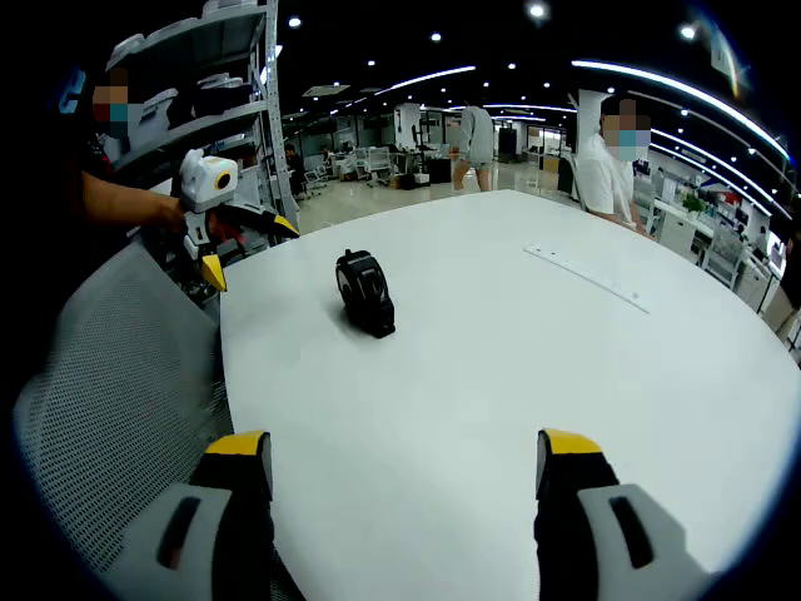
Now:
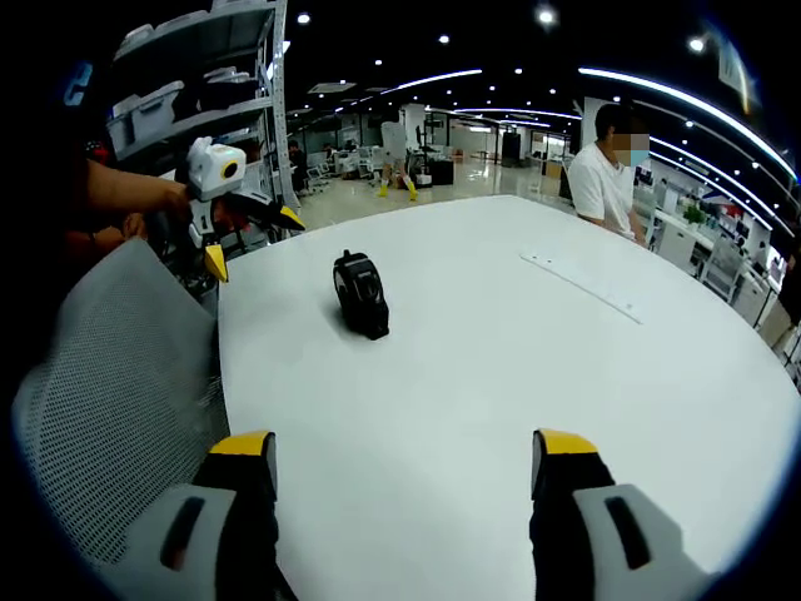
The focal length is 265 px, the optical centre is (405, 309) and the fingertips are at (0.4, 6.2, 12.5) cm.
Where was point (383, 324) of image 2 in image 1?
[388, 322]
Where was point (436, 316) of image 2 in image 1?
[441, 312]
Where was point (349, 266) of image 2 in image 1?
[352, 263]
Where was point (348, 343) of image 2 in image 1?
[353, 342]
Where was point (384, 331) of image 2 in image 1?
[390, 329]
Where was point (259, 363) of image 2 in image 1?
[263, 366]
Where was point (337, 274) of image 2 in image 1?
[340, 273]
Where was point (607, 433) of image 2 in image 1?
[610, 430]
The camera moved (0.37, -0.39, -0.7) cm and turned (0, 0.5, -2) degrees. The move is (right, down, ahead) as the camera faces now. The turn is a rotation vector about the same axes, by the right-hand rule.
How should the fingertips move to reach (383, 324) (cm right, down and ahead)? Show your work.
Same point in image 1: (388, 322)
Lens distortion: small
Corrected for the turn = (388, 322) rotated by (0, -0.5, 2) degrees = (385, 321)
Shift in y = 321 - 324 = -3 px, too small to triangulate
Depth ≈ 33.2 cm
Right of the camera = (x - centre x) · depth / focal length = (383 - 405) · 33.2 / 265 = -2.8 cm
Down from the camera = (y - centre y) · depth / focal length = (324 - 309) · 33.2 / 265 = 1.9 cm
Offset = (right, down, depth) - fingertips = (-2.8, 1.9, 33.2) - (0.4, 6.2, 12.5) = (-3.2, -4.3, 20.7) cm
Between the fingers? no
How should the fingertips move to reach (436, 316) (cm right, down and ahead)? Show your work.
Same point in image 1: (441, 312)
Lens distortion: small
Corrected for the turn = (441, 312) rotated by (0, -0.5, 2) degrees = (439, 313)
Shift in x = 439 - 436 = 3 px, too small to triangulate
Depth ≈ 36.3 cm
Right of the camera = (x - centre x) · depth / focal length = (436 - 405) · 36.3 / 265 = 4.2 cm
Down from the camera = (y - centre y) · depth / focal length = (316 - 309) · 36.3 / 265 = 1.0 cm
Offset = (right, down, depth) - fingertips = (4.2, 1.0, 36.3) - (0.4, 6.2, 12.5) = (3.8, -5.2, 23.8) cm
Between the fingers? no
